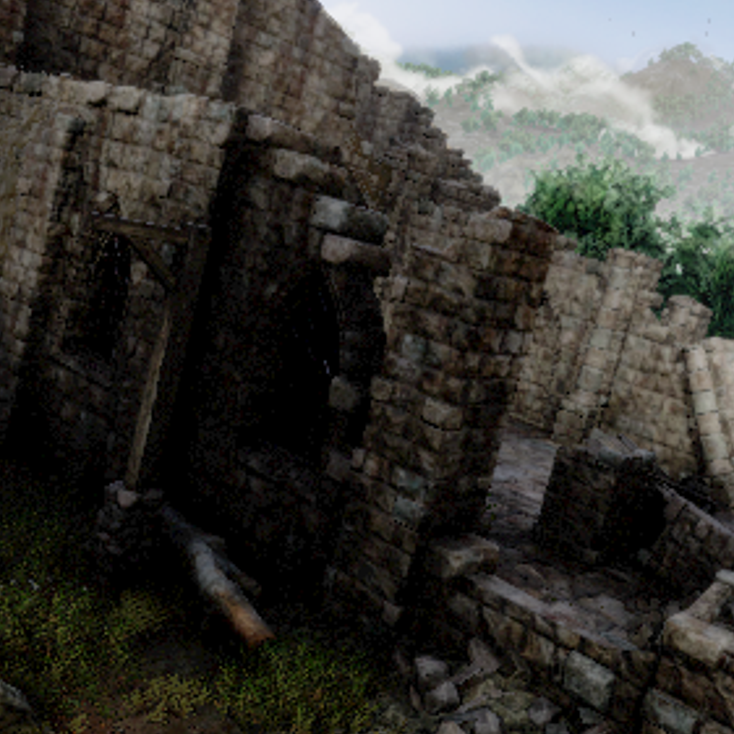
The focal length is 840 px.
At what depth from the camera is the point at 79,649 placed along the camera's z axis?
9714 mm

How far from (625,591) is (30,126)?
47.7 feet

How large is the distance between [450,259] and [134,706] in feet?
19.3

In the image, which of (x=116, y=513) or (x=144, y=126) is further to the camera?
(x=144, y=126)

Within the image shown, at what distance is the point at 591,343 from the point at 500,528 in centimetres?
1048

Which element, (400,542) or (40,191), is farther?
(40,191)

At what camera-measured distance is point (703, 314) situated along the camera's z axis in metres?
27.5

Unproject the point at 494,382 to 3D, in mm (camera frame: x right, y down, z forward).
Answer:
(1706, 206, 10720)

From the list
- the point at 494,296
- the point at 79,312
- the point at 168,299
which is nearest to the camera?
the point at 494,296

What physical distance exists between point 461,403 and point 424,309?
1.28 m

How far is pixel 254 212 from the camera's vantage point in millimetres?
13433

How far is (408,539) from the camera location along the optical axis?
10.6 metres

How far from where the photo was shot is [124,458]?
1489cm

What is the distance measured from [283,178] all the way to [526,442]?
42.5 feet

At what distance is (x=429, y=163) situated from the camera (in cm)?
3065

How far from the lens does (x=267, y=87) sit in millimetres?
25730

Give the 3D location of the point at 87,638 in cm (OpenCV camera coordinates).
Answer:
(-296, 302, 1017)

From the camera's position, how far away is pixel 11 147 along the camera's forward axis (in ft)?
61.4

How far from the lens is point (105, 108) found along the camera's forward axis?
16438mm

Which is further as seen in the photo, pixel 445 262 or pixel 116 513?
pixel 116 513

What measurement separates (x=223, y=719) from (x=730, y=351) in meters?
18.3

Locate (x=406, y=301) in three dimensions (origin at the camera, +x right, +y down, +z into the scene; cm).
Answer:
(57, -84, 1083)

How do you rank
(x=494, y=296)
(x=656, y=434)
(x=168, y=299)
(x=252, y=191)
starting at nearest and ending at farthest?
(x=494, y=296) < (x=168, y=299) < (x=252, y=191) < (x=656, y=434)
